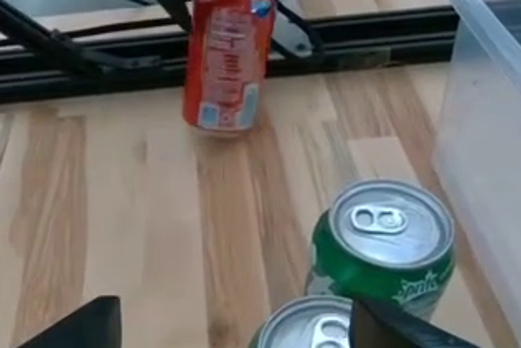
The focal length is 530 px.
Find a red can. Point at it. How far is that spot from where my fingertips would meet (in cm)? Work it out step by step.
Where the fingertips would meet: pixel (236, 320), depth ≈ 10.9 cm
Red can: pixel (234, 4), depth ≈ 39.1 cm
Ahead = object depth - fingertip depth = 39.1 - 10.9 = 28.2 cm
Right of the fingertips ≈ 2.7 cm
Down from the fingertips ≈ -18.5 cm
Total distance = √(ahead² + right² + down²) = √(28.2² + 2.7² + (-18.5)²) = 33.8 cm
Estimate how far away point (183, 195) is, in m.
0.441
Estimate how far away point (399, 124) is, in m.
0.474
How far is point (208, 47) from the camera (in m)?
0.412
